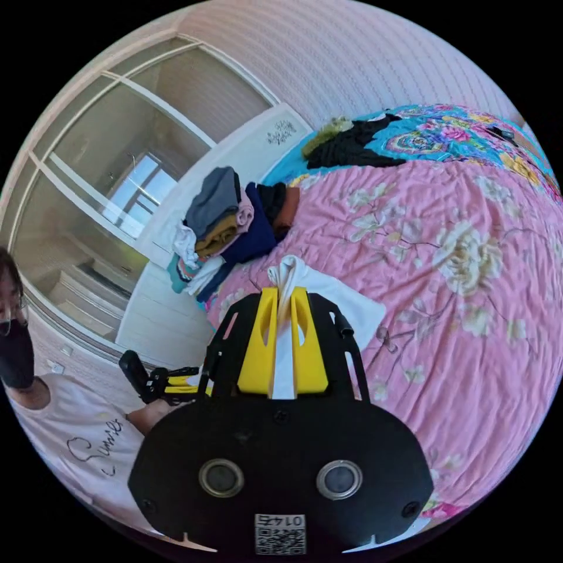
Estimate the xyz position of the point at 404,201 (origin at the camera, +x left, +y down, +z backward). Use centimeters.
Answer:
(-28.9, -20.4, -29.6)

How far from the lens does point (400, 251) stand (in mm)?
272

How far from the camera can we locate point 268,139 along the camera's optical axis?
0.987 meters

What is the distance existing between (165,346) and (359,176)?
5.448ft

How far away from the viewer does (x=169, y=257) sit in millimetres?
893

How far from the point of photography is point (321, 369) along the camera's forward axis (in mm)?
64

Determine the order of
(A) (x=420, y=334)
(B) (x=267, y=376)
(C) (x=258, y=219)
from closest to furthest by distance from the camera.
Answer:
(B) (x=267, y=376), (A) (x=420, y=334), (C) (x=258, y=219)

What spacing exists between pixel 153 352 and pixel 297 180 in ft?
5.264

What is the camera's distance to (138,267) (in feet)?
2.912

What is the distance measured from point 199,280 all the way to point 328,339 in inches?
28.39

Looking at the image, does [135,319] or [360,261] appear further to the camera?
[135,319]

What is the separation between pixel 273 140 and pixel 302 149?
0.396 m

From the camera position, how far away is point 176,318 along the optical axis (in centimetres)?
115.5

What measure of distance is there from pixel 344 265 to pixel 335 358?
12.19 inches

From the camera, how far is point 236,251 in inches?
20.82

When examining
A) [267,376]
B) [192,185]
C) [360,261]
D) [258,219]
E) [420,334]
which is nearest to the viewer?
[267,376]

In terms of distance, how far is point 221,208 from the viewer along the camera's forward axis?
1.447 feet

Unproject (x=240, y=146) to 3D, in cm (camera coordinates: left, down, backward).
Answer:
(29.8, -101.8, -91.1)

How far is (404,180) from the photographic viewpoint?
309 mm

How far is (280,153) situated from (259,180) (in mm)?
322

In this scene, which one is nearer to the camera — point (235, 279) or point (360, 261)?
point (360, 261)

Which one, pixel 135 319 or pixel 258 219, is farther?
pixel 135 319

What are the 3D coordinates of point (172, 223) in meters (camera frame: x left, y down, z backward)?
(0.685, -0.399, -0.851)
